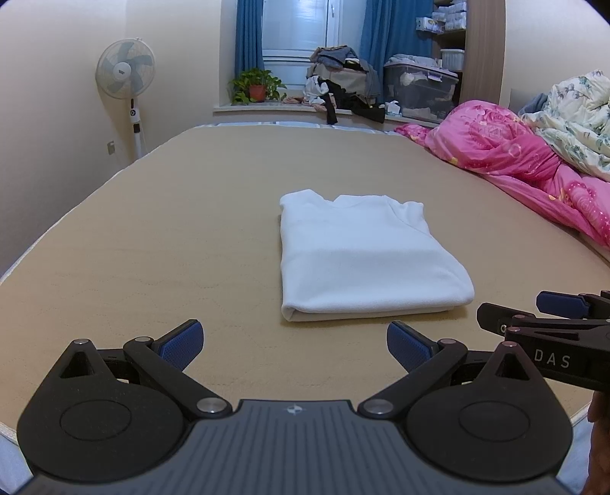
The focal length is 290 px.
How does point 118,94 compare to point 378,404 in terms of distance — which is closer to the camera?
point 378,404

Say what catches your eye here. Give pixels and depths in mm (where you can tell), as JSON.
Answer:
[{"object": "storage bin", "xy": [419, 88], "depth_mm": 1767}, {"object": "potted plant", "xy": [257, 88], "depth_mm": 2027}, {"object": "floral duvet", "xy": [572, 114]}, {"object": "white shirt", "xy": [362, 259], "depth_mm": 351}, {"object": "pink quilt", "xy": [534, 164]}, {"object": "standing fan", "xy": [128, 76], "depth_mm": 1339}]

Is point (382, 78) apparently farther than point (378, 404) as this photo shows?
Yes

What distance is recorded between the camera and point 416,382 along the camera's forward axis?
6.9 centimetres

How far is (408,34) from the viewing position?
6.414 ft

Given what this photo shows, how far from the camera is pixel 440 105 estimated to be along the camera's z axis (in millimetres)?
1841

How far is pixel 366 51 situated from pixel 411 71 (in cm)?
62.4

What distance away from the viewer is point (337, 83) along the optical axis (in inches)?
74.08

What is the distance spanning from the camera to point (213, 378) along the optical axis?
0.807 feet

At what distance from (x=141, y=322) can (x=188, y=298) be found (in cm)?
6.8

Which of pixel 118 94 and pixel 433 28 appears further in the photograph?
pixel 433 28

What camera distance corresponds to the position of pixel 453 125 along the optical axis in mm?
1070

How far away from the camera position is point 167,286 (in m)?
0.35

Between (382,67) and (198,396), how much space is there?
108.52 inches

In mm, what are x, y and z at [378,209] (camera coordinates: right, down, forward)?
(138, -74, 462)

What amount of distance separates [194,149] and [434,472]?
107.7 cm

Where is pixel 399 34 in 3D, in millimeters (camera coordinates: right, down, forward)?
(969, -2082, 1960)

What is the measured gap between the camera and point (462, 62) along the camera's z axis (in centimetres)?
163.2
